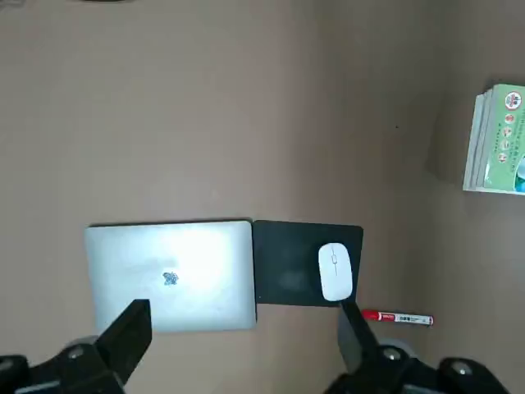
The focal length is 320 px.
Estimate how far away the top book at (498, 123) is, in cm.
53.1
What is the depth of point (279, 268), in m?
0.600
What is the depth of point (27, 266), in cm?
59.1
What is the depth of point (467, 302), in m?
0.622
